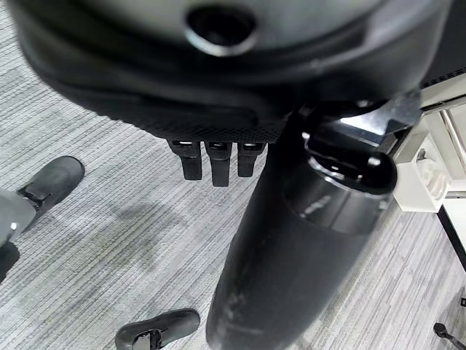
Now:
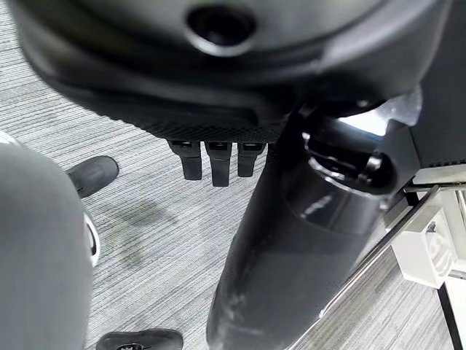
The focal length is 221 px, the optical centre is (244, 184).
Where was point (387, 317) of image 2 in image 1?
[392, 250]
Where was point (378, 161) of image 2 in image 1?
on the gripper
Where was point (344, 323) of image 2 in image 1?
hidden
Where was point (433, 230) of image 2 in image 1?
[424, 157]
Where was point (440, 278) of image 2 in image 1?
[438, 202]
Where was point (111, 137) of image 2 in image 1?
[67, 135]
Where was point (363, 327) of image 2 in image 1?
[371, 264]
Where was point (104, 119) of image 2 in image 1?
[53, 118]
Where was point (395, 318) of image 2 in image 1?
[400, 249]
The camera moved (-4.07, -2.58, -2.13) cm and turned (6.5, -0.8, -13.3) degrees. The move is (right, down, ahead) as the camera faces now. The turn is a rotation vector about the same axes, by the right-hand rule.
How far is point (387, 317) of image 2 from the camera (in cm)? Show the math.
In image 1: (392, 250)
Lens distortion: small
Without the rotation = (392, 250) rotated by (-6.5, 0.8, 13.3) degrees = (381, 314)
Disparity in x = 381 - 387 = -6 px, too small to triangulate
Depth ≈ 98.6 cm
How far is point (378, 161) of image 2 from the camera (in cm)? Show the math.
In image 1: it moves with the camera, so can't triangulate
Depth ≈ 6.1 cm
